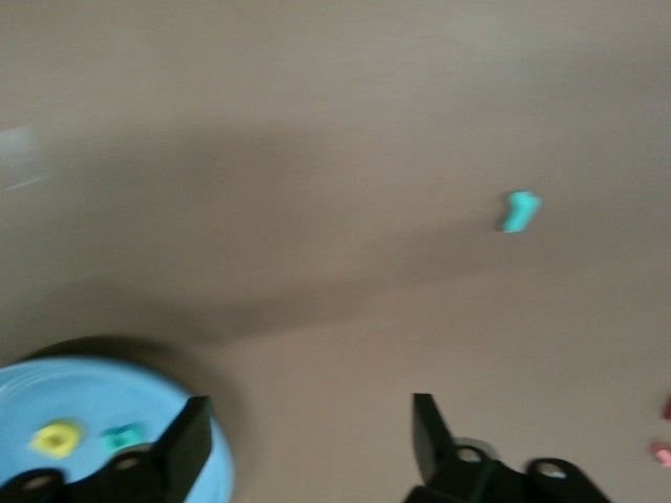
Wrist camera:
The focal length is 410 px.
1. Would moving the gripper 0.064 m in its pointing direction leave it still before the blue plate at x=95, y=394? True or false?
True
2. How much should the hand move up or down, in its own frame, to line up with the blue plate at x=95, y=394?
Move the gripper 0.043 m down.
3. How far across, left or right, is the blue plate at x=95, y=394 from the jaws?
For the blue plate at x=95, y=394: 0.158 m left.
